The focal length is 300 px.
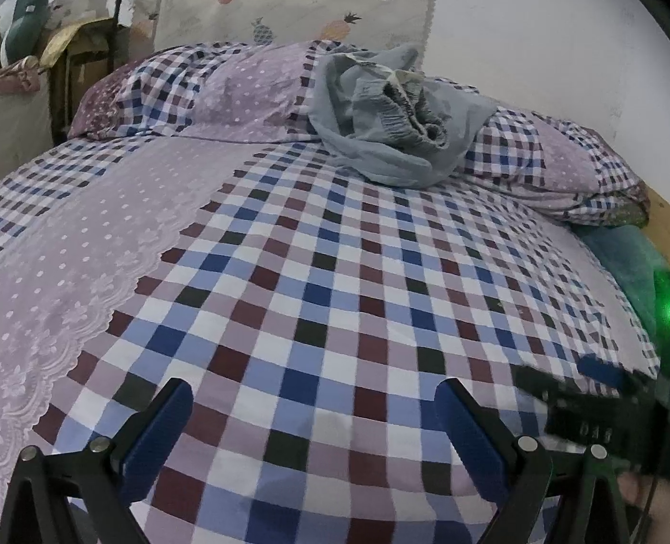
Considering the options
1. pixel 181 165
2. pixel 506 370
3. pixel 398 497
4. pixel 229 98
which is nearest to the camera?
pixel 398 497

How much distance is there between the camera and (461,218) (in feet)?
1.51

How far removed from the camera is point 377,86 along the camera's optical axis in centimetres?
41.3

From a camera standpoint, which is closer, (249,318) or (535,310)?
(249,318)

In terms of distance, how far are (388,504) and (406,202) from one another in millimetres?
411

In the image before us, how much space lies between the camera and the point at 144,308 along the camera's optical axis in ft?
0.64

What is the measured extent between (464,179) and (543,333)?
470mm

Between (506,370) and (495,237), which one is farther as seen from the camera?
(495,237)

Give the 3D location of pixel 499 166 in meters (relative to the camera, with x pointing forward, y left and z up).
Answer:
(0.622, -0.414, 0.269)

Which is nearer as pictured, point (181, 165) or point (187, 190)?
point (187, 190)

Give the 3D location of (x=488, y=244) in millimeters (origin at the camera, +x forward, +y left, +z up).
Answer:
(419, -242, 48)

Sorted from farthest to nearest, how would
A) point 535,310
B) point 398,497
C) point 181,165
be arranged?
point 181,165
point 535,310
point 398,497

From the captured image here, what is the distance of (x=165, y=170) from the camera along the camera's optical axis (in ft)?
1.27

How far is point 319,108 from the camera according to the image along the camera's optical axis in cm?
50.1

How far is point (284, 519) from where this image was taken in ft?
0.35

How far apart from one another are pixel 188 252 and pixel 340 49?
716 millimetres

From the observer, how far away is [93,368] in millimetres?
142

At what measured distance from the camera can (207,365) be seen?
0.569 feet

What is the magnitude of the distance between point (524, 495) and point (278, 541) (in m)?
0.12

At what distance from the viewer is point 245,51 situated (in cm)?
58.8

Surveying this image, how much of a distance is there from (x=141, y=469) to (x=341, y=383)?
0.494 feet

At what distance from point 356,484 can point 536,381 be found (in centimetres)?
14.0

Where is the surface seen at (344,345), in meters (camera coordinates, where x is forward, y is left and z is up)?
(0.216, -0.008, -0.055)
